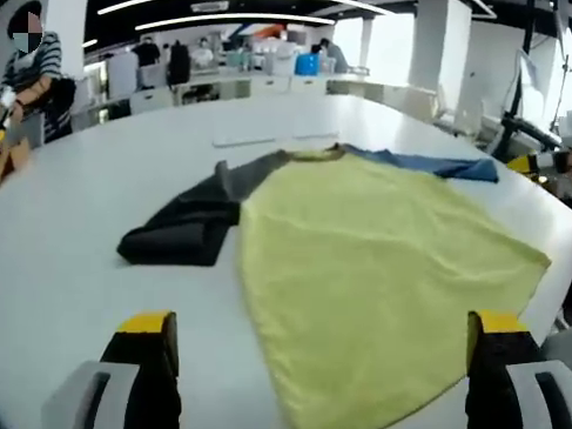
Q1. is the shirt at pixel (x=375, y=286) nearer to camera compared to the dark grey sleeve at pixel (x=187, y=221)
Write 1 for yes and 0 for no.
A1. 1

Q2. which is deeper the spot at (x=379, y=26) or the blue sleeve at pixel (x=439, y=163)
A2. The farther one is the spot at (x=379, y=26).

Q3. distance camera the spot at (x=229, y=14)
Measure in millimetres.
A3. The spot at (x=229, y=14) sits about 4342 millimetres away.

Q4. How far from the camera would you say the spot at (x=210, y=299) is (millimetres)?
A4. That's 218 millimetres.

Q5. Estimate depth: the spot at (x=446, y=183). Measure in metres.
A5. Roughly 0.363 metres.

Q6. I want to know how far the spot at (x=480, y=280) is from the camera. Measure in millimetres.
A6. The spot at (x=480, y=280) sits about 206 millimetres away.

